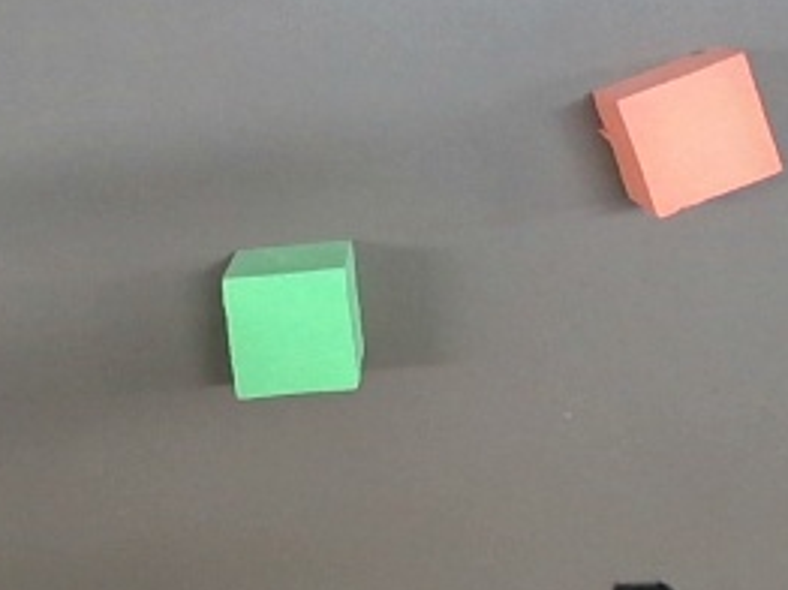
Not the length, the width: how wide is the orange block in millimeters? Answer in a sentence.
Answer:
For the orange block, the width is 69 mm.
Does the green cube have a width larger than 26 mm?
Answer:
yes
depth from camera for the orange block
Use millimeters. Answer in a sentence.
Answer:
The z-distance from the camera to the orange block is 529 mm.
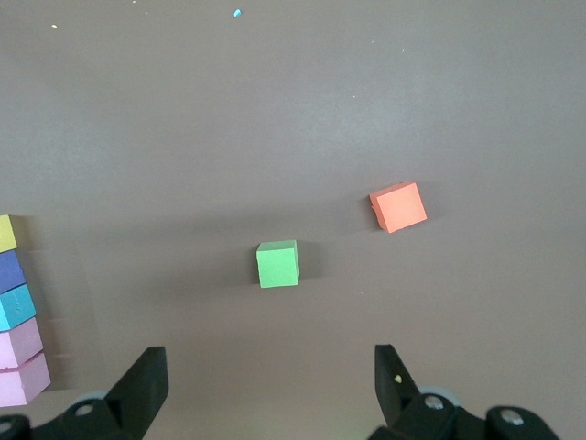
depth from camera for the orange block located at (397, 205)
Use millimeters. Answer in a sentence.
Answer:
The z-distance from the camera to the orange block located at (397, 205) is 530 mm.
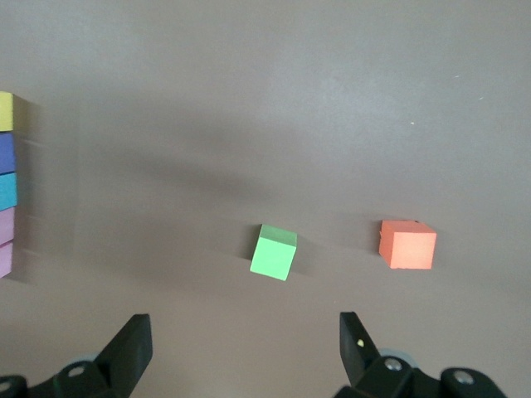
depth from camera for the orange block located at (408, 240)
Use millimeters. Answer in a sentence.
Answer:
The z-distance from the camera to the orange block located at (408, 240) is 474 mm.
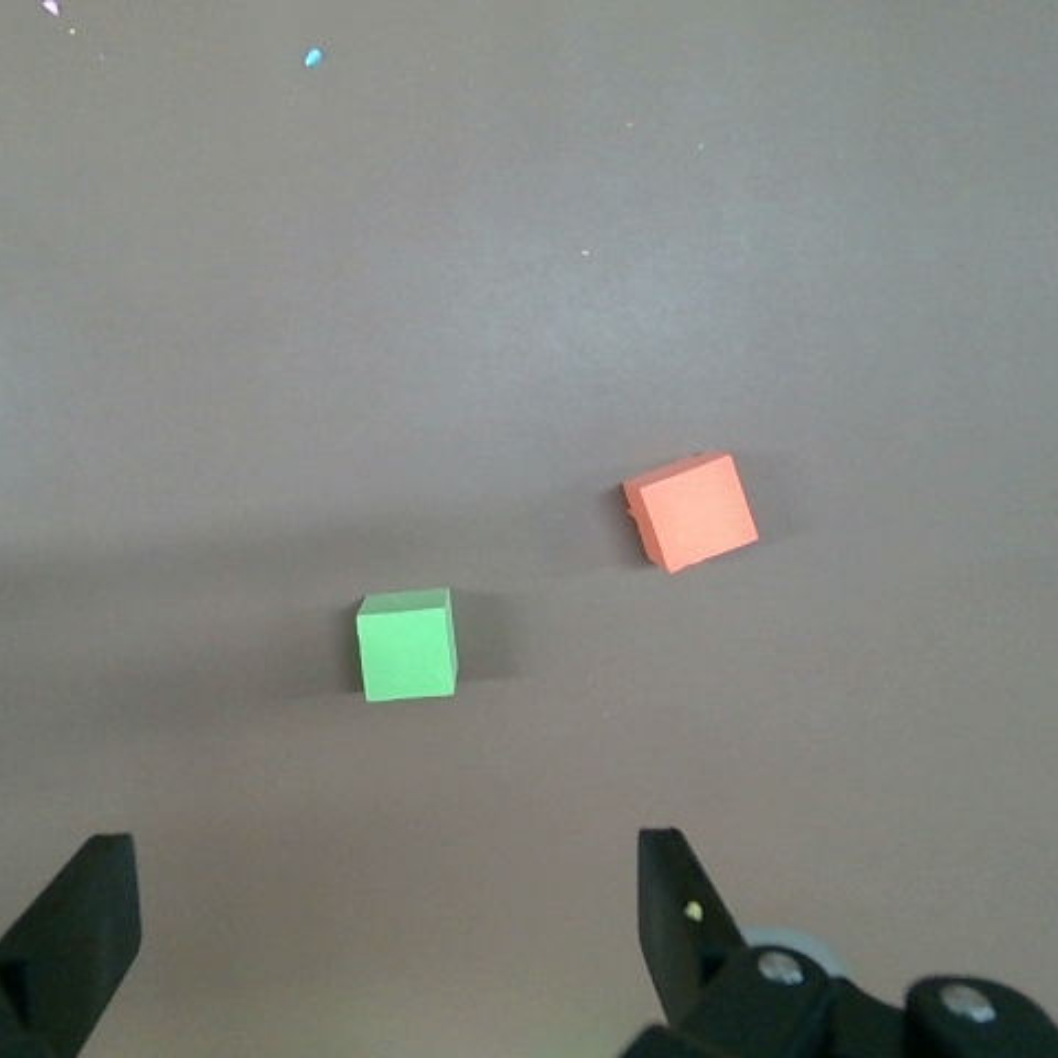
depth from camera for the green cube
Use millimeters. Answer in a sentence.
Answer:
The z-distance from the camera to the green cube is 559 mm.
